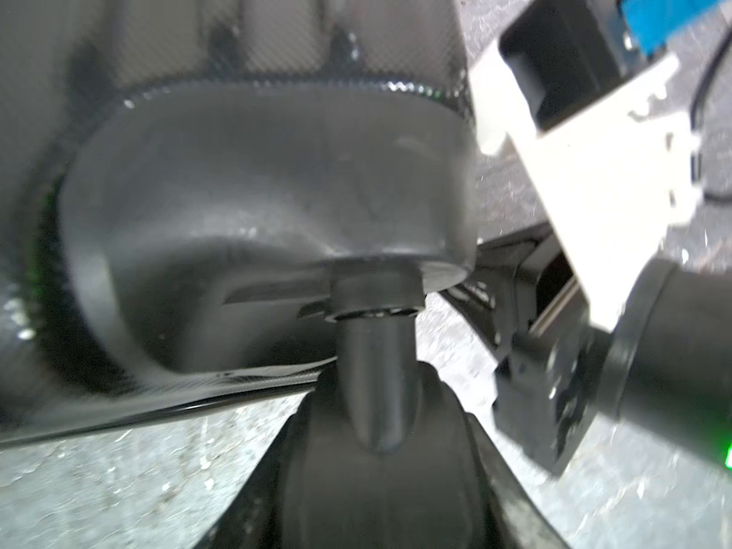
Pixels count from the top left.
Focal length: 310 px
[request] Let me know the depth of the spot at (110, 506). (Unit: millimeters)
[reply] Roughly 232 millimeters
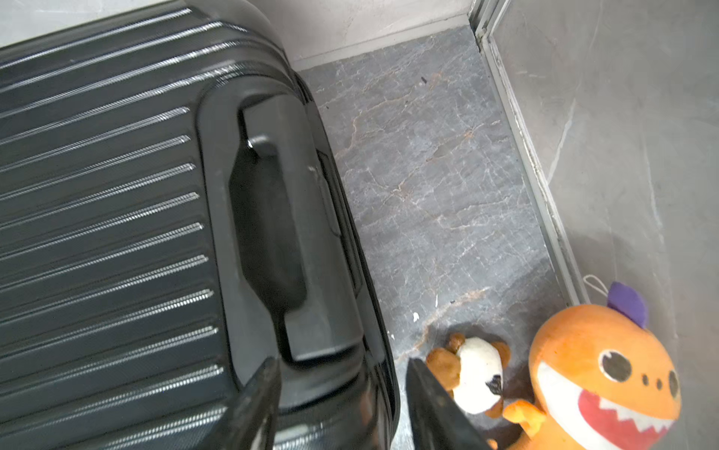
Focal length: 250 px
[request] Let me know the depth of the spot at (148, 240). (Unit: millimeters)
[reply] Roughly 146 millimeters
